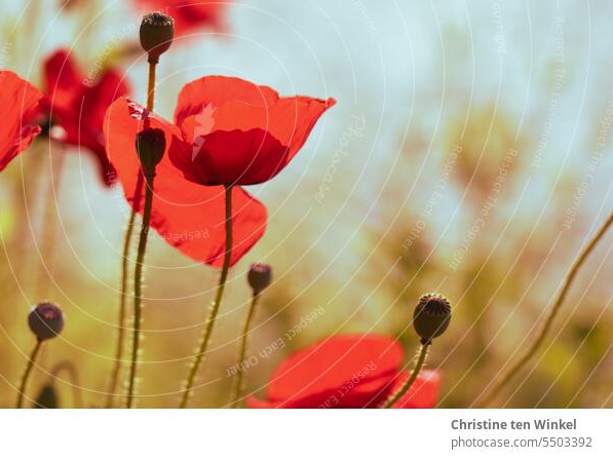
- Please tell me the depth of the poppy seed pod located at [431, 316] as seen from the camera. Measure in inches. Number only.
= 16.0
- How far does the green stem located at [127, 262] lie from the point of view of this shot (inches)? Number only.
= 17.3
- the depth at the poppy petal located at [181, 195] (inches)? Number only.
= 17.2
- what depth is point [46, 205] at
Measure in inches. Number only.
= 24.9
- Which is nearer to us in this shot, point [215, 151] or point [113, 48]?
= point [215, 151]
